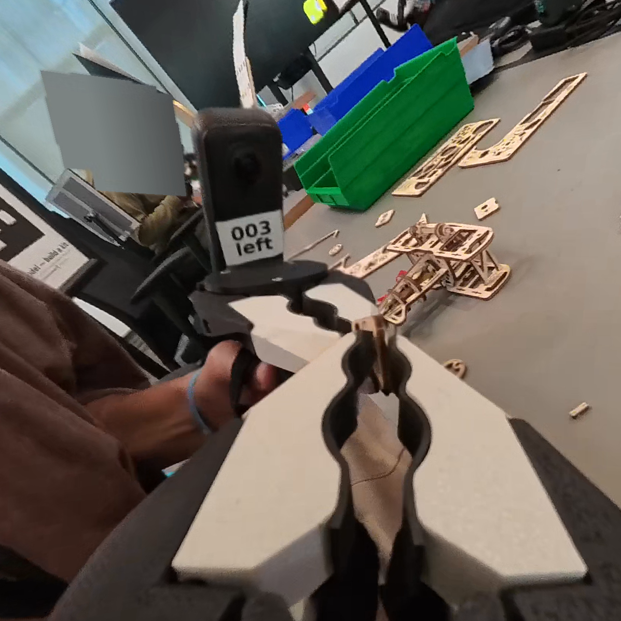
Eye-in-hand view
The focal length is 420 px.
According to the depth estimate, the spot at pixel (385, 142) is 71.3 cm from the camera.
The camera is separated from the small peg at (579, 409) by 20.9 cm.
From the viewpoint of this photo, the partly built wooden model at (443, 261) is 37.3 cm away.
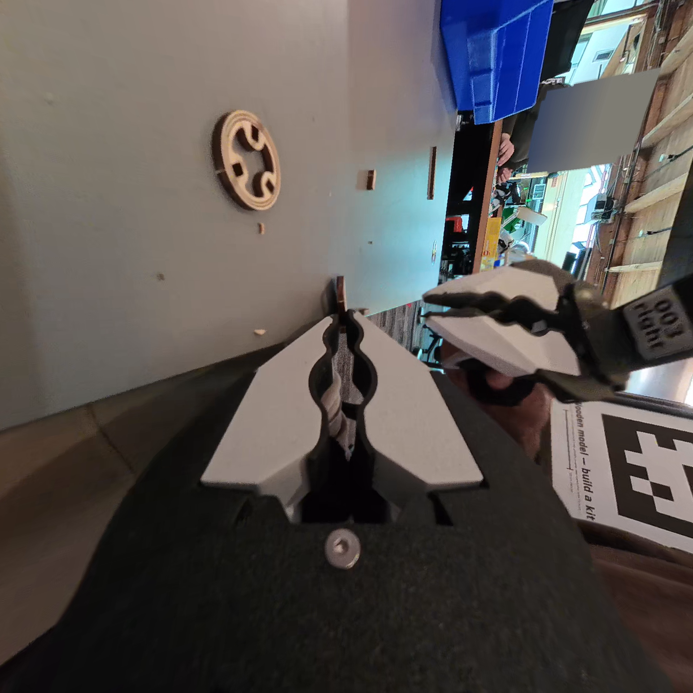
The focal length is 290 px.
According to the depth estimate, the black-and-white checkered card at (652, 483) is 36.1 cm from the camera.
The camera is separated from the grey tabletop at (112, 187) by 5.9 cm.
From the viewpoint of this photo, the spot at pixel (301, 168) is 11.4 cm away.
